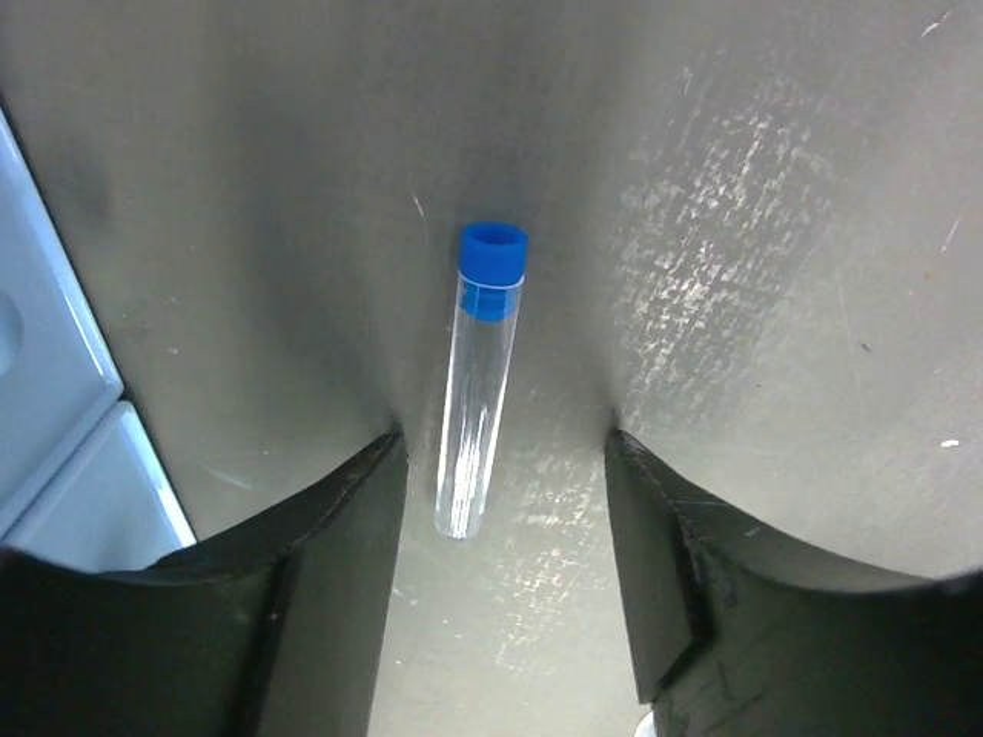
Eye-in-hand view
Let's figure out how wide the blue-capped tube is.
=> around 0.013m
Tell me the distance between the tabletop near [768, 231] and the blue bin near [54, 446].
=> around 0.150m
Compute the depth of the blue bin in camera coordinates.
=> around 0.119m
